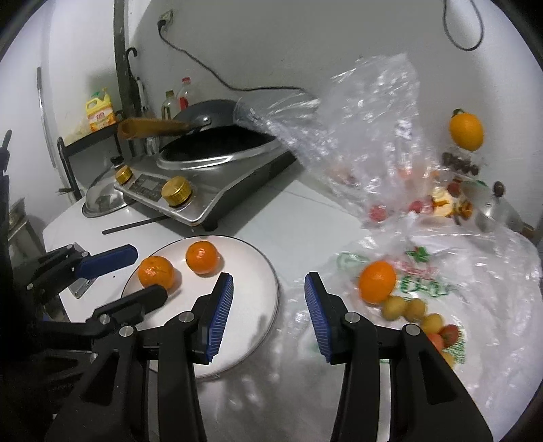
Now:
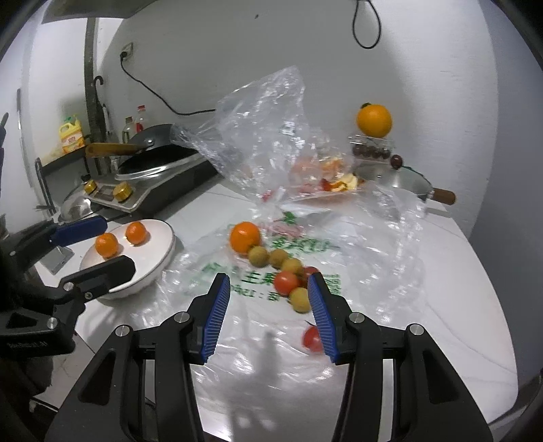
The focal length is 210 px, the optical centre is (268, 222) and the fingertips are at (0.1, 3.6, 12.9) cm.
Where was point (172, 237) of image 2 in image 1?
[272, 274]
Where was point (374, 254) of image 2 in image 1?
[494, 305]
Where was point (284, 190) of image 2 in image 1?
[414, 216]
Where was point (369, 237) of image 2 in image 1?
[489, 283]
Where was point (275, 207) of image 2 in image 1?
[406, 238]
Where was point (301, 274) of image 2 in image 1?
[444, 335]
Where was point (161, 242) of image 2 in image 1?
[252, 278]
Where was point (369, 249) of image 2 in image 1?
[489, 298]
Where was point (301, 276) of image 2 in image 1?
[445, 338]
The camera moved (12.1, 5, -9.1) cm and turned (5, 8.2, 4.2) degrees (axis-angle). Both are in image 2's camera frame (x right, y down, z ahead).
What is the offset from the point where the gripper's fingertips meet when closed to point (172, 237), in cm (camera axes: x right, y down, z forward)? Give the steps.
Same point in image 1: (272, 274)
Lens distortion: too large to triangulate
Estimated depth ≈ 28.2 cm
Right of the camera ≈ -14.0 cm
Down from the camera ≈ 2.3 cm
From the fingertips = (right, down, depth) - fingertips = (-14.0, 2.3, 28.2) - (0.1, 3.6, 12.9) = (-14.1, -1.3, 15.3) cm
Between the fingers? no
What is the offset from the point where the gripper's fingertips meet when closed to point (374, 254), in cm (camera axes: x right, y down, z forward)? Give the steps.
Same point in image 1: (494, 305)
Lens distortion: too large to triangulate
Estimated depth ≈ 23.7 cm
Right of the camera ≈ 13.4 cm
Down from the camera ≈ 4.0 cm
From the fingertips = (right, down, depth) - fingertips = (13.4, 4.0, 23.7) - (0.1, 3.6, 12.9) = (13.3, 0.4, 10.8) cm
Between the fingers? no
